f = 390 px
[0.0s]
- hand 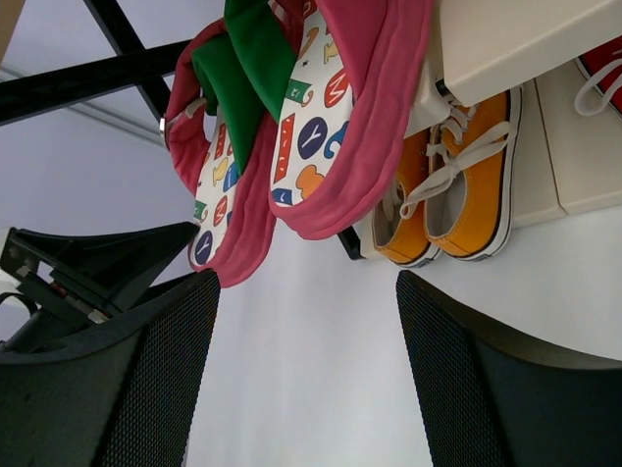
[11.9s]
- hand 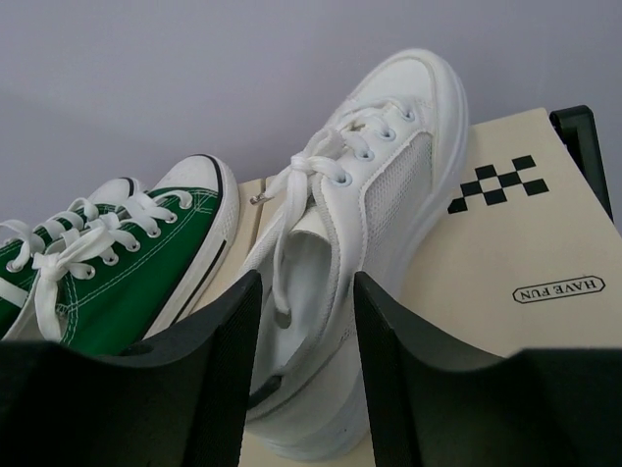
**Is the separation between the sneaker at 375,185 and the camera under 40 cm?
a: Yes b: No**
a

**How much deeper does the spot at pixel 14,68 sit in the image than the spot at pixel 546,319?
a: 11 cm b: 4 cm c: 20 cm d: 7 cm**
c

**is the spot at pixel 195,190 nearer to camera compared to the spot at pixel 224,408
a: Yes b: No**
b

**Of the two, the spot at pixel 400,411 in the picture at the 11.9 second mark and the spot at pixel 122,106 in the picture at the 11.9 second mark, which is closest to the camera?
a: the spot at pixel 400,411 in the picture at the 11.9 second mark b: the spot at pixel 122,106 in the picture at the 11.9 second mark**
a

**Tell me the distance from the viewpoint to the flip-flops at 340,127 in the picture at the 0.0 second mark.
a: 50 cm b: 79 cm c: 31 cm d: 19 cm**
d

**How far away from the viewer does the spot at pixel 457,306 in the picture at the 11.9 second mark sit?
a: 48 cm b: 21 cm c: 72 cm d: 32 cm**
b

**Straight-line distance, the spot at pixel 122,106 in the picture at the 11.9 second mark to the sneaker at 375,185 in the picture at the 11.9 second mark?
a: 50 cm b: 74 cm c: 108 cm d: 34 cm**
d

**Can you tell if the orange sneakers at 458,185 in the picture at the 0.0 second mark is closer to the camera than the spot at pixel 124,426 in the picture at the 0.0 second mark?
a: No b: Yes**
a

